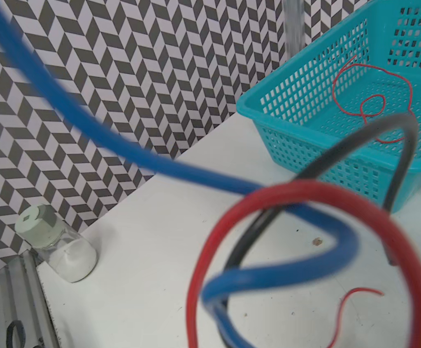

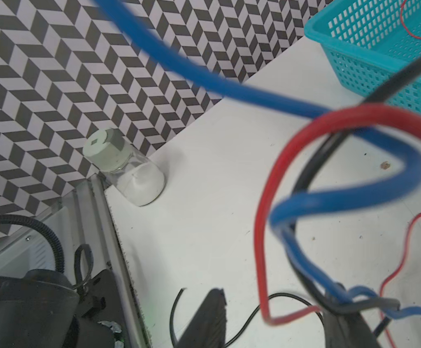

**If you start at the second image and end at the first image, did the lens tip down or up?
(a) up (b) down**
a

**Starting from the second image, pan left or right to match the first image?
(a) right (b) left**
a

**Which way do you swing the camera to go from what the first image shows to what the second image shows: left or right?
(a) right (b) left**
b

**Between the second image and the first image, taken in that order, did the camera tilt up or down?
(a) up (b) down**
a

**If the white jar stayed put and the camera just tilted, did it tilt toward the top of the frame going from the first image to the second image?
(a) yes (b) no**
b

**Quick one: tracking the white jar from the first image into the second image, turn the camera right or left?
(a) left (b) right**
b

